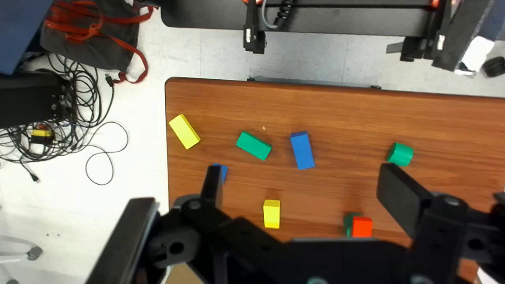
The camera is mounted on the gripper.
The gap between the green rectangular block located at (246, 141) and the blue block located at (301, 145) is 43 mm.
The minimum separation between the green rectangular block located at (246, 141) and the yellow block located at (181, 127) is 71 mm.
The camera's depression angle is 71°.
